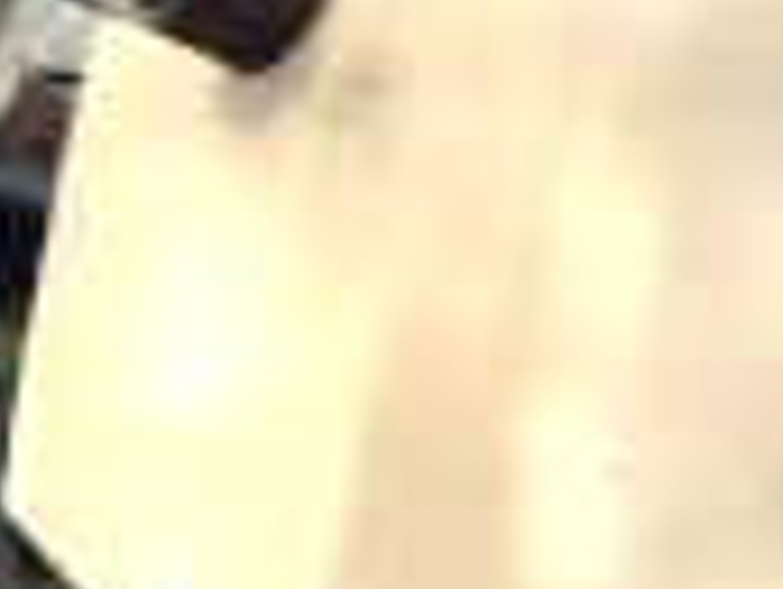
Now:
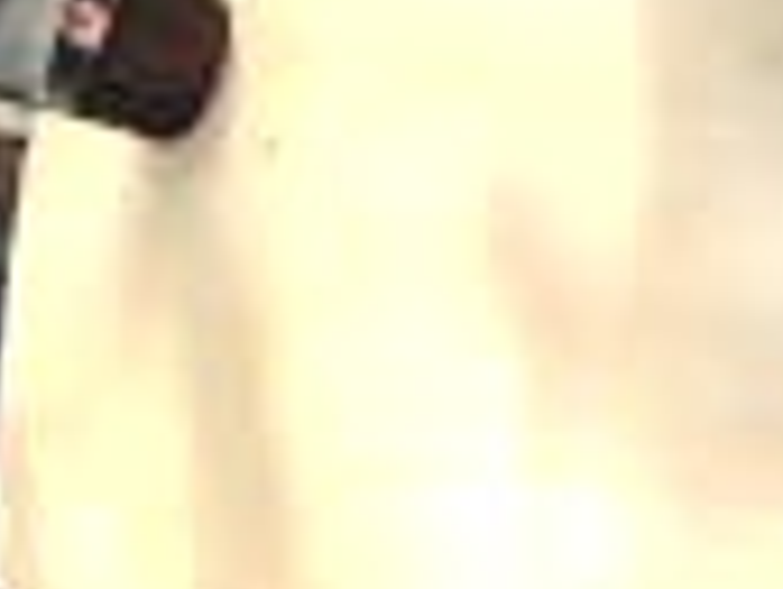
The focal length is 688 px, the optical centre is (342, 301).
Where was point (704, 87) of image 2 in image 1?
[777, 83]
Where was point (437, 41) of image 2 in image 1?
[521, 12]
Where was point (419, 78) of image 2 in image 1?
[500, 45]
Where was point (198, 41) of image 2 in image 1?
out of view
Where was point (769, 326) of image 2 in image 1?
out of view
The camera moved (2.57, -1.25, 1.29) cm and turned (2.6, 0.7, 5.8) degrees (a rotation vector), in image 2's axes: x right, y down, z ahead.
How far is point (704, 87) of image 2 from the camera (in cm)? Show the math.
Same point in image 1: (777, 83)
Lens distortion: too large to triangulate
Depth by eye ≈ 22.5 cm
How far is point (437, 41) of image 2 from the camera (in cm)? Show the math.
Same point in image 1: (521, 12)
Lens distortion: too large to triangulate
Depth by eye ≈ 31.9 cm
